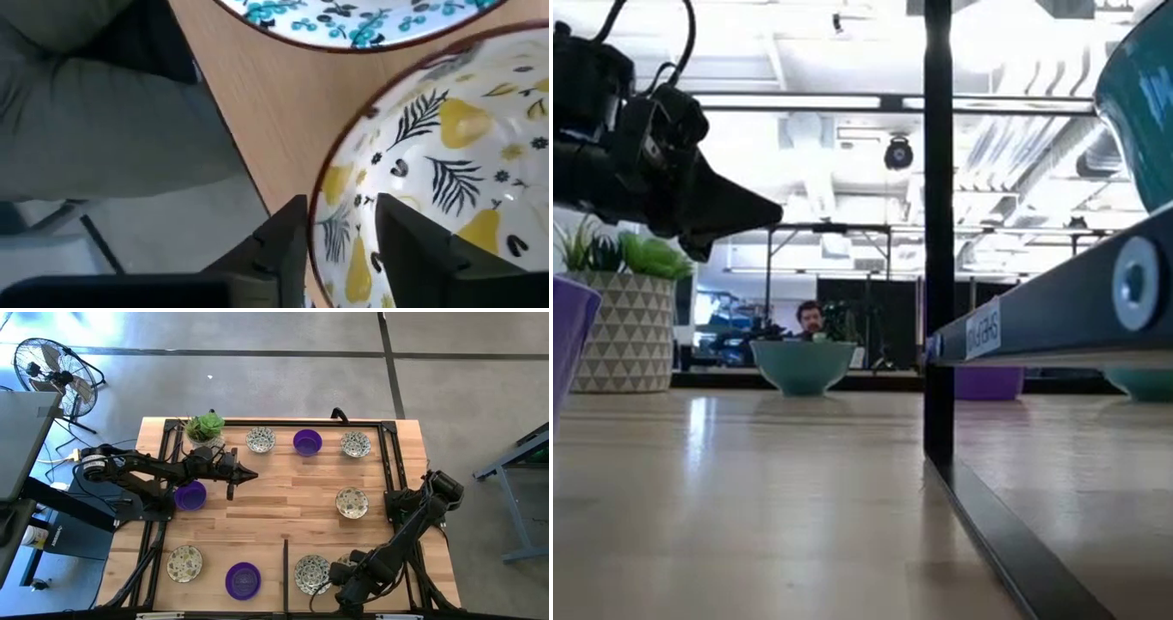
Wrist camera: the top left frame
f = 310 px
Measure how far the pear-patterned bowl at (503, 173) sits above or below the gripper's centerline in the wrist view. Use millimeters.
Answer:
up by 2 mm
If I wanted my jaws lined up with the pear-patterned bowl at (503, 173), how far would I slide sideways (millimeters)?
Answer:
right by 69 mm
Depth estimate for the pear-patterned bowl at (503, 173), please. Use millimeters.
Answer:
about 131 mm
